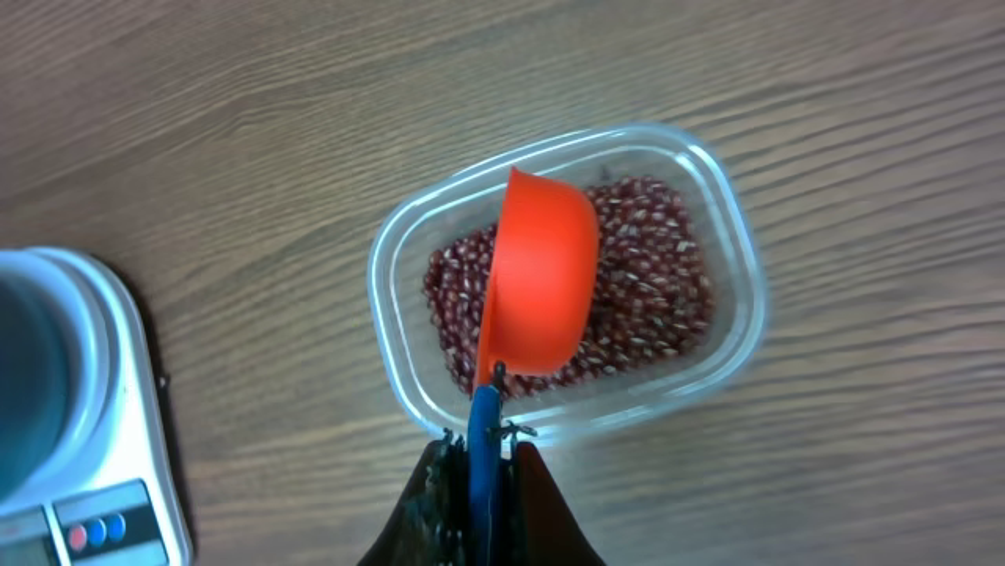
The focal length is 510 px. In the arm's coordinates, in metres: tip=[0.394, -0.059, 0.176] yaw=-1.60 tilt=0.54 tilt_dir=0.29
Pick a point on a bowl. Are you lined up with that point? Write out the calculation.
Bowl: pixel (588, 158)
Where the gripper would land: (497, 468)
Gap right in the picture ≈ 0.014 m
Gap up in the picture ≈ 0.097 m
Picture right, in the arm's axes = (cos(yaw), sin(yaw)) = (cos(-1.60), sin(-1.60)) = (-0.029, -1.000)
Picture up, in the arm's axes = (-sin(yaw), cos(yaw)) = (1.000, -0.029)
Move = gap right × picture right + gap up × picture up = 0.014 × (-0.029, -1.000) + 0.097 × (1.000, -0.029) = (0.097, -0.017) m
Target = tip + move = (0.394, -0.059) + (0.097, -0.017) = (0.491, -0.076) m
Length of the move = √(0.097² + (-0.017)²) = 0.098 m
Lined up (within 0.02 m)? 0.098 ≥ 0.02, so no
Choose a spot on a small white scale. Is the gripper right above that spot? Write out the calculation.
Small white scale: pixel (91, 513)
Where the gripper would land: (497, 468)
Gap right in the picture ≈ -0.280 m
Gap up in the picture ≈ -0.090 m
Picture right, in the arm's axes = (cos(yaw), sin(yaw)) = (cos(-1.60), sin(-1.60)) = (-0.029, -1.000)
Picture up, in the arm's axes = (-sin(yaw), cos(yaw)) = (1.000, -0.029)
Move = gap right × picture right + gap up × picture up = -0.280 × (-0.029, -1.000) + (-0.090) × (1.000, -0.029) = (-0.082, 0.283) m
Target = tip + move = (0.394, -0.059) + (-0.082, 0.283) = (0.312, 0.224) m
Length of the move = √((-0.082)² + 0.283²) = 0.295 m
Lined up (within 0.02 m)? 0.295 ≥ 0.02, so no
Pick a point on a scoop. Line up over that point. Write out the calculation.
Scoop: pixel (545, 315)
Where the gripper would land: (497, 468)
Gap right in the picture ≈ 0.004 m
Gap up in the picture ≈ 0.029 m
Picture right, in the arm's axes = (cos(yaw), sin(yaw)) = (cos(-1.60), sin(-1.60)) = (-0.029, -1.000)
Picture up, in the arm's axes = (-sin(yaw), cos(yaw)) = (1.000, -0.029)
Move = gap right × picture right + gap up × picture up = 0.004 × (-0.029, -1.000) + 0.029 × (1.000, -0.029) = (0.029, -0.005) m
Target = tip + move = (0.394, -0.059) + (0.029, -0.005) = (0.423, -0.064) m
Length of the move = √(0.029² + (-0.005)²) = 0.029 m
Already lined up (within 0.02 m)? 0.029 ≥ 0.02, so no
